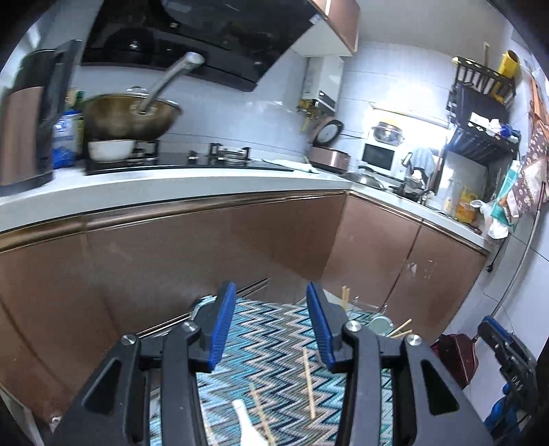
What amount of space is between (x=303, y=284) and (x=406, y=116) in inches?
60.75

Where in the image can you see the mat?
(274, 370)

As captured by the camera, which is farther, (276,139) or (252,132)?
(276,139)

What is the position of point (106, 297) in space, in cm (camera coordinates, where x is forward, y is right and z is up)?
(31.7, -34.1, -13.6)

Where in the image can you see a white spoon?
(247, 425)

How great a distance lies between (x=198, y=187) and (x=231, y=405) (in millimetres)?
438

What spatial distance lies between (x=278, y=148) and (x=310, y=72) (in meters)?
0.651

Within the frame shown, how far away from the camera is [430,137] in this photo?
1185 millimetres

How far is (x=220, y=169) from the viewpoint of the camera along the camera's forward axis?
19.84 inches

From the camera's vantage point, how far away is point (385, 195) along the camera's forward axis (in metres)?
0.982

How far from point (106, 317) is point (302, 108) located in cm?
159.7

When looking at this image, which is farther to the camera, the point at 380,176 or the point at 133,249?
the point at 380,176

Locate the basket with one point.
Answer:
[377, 319]

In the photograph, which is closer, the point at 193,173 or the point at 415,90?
the point at 193,173

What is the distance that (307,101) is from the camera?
1297mm

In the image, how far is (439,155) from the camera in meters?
1.117

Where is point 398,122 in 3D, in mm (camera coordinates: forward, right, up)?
(1324, 1035, 885)

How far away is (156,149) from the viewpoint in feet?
1.855

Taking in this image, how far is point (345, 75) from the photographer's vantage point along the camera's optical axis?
1.408 meters

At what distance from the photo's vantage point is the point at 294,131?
1.424 m
